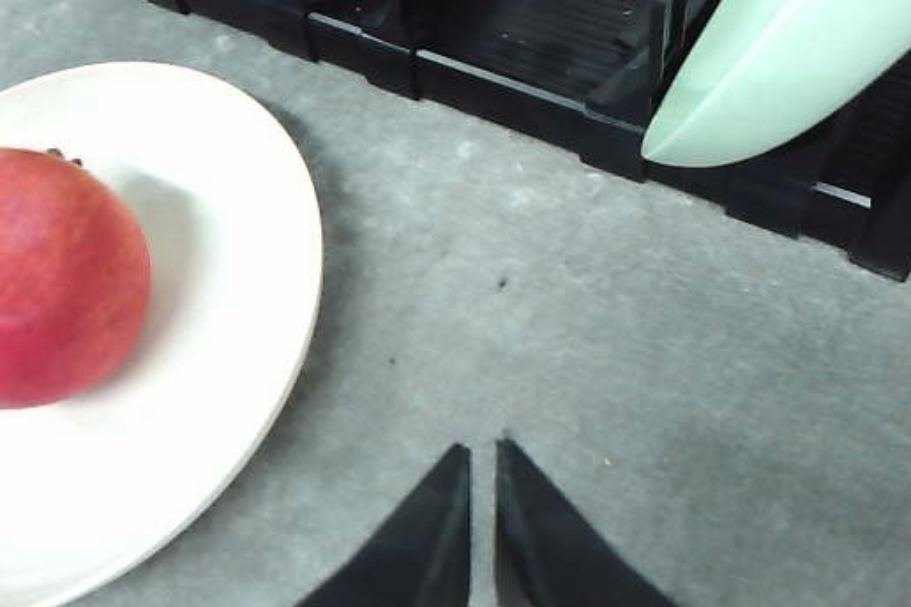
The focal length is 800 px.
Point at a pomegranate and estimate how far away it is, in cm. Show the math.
Position in the image: (29, 267)
Edge pixels: (25, 150), (25, 404)
Size in pixels = 404 - 150 = 254 px
Physical size ~ 7.4 cm
Depth = focal length * physical size / size in pixels = 800 * 7.4 / 254 = 23.3 cm
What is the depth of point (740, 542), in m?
0.208
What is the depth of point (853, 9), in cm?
12.7
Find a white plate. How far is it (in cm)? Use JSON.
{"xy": [39, 502], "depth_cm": 25.1}
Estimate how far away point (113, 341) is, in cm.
24.3
